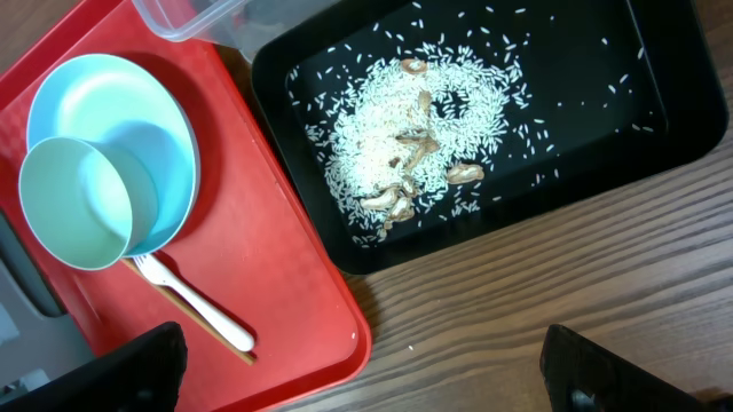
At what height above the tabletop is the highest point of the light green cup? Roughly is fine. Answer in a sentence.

Its top is 54mm up.

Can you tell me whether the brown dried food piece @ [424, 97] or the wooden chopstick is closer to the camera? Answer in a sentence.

That's the brown dried food piece.

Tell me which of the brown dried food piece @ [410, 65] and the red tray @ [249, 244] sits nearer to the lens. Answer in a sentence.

The brown dried food piece sits closer.

